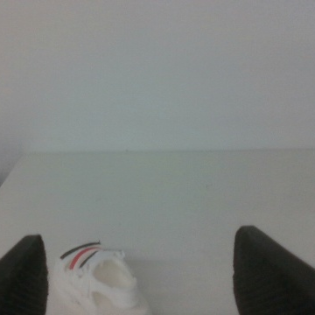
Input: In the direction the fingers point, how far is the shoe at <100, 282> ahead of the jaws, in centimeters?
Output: approx. 16.2 centimeters
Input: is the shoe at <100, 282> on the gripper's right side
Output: no
